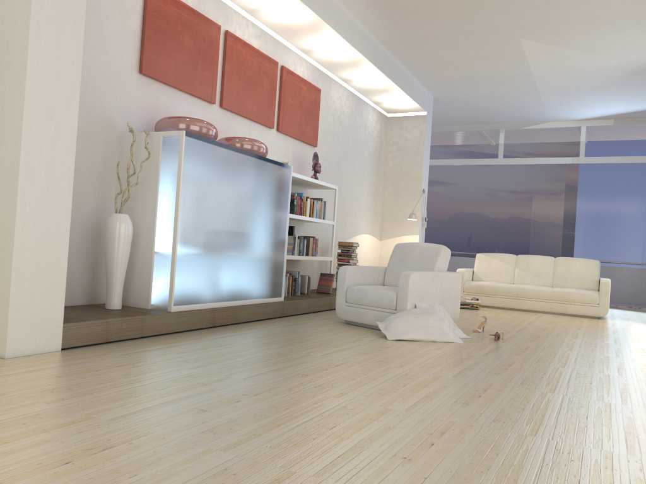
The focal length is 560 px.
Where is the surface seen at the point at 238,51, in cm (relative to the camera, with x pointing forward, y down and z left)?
(592, -202, 89)

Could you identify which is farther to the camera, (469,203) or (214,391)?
(469,203)

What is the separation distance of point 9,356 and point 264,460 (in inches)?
77.4

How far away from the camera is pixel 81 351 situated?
340 cm

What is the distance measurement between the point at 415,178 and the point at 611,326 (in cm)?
405

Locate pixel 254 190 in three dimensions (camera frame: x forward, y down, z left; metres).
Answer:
(5.18, -0.48, 0.63)

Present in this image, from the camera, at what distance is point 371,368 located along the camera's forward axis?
11.3 ft

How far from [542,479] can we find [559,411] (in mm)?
986

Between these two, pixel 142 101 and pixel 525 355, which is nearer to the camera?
pixel 525 355

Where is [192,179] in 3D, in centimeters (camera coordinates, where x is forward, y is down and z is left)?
(441, -49, 103)

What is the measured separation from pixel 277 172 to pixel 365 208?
3.96 metres

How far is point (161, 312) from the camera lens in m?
4.23

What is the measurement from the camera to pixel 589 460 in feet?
6.76

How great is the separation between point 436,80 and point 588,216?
4.31 metres

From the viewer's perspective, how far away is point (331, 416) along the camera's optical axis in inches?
94.1

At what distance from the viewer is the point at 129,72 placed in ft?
15.3

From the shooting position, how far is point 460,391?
3015mm

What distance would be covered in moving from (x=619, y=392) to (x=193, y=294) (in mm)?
3058

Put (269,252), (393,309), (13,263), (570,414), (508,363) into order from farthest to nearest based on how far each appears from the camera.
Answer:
(269,252) → (393,309) → (508,363) → (13,263) → (570,414)

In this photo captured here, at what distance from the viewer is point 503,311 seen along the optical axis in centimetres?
809

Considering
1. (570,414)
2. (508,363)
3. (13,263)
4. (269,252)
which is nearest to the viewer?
(570,414)

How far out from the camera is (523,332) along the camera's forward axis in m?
5.79

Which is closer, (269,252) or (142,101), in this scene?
(142,101)
